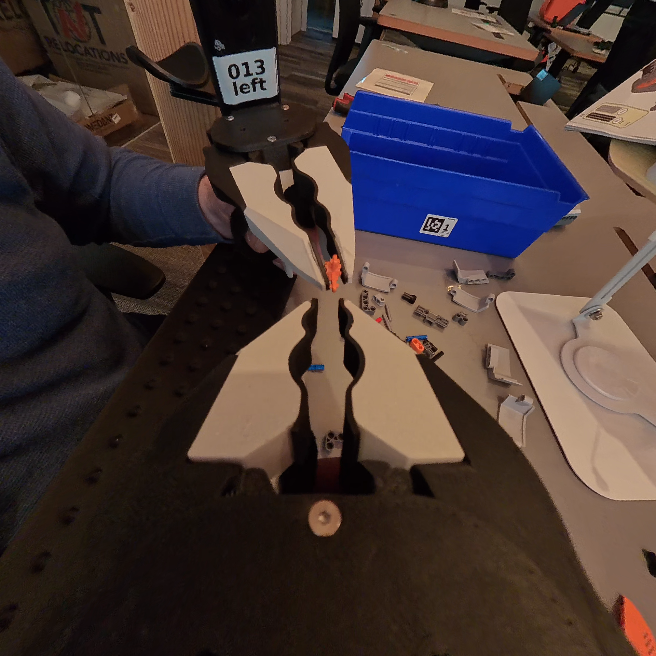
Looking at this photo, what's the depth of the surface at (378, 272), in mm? The camera is 348 millimeters from the surface at (378, 272).
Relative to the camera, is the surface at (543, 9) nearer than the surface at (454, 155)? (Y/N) N
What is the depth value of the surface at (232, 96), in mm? Looks like 188 millimeters.
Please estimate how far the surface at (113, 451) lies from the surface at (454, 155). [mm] It's about 586 millimeters.
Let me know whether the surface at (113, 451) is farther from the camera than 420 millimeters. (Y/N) N
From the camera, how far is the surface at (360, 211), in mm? Somewhere near 364 millimeters.
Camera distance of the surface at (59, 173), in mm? It's 262 millimeters away.
